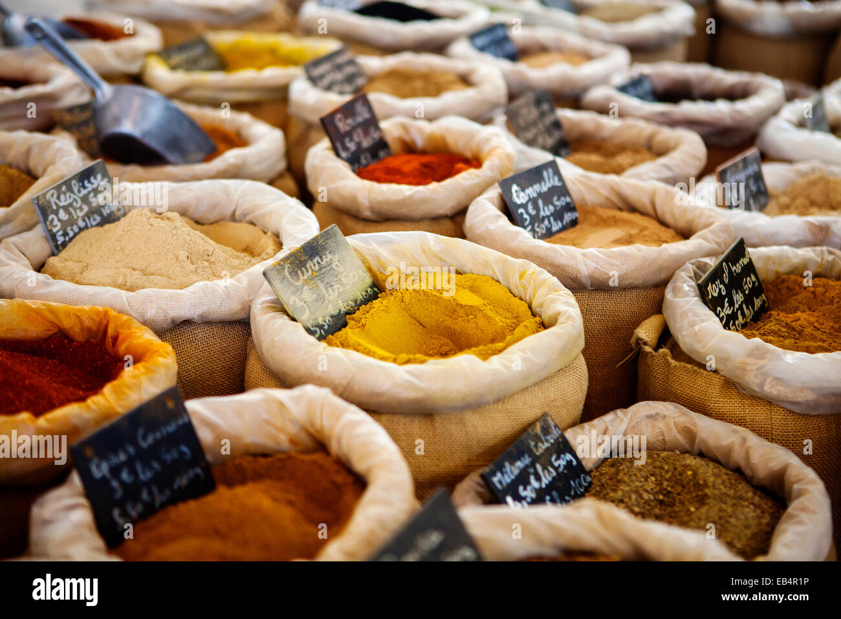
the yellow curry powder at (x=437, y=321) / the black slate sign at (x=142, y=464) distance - 12 in
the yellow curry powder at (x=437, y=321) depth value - 39 in
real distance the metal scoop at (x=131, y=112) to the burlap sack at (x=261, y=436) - 25 in
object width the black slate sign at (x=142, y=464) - 4 in
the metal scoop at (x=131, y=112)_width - 4 in
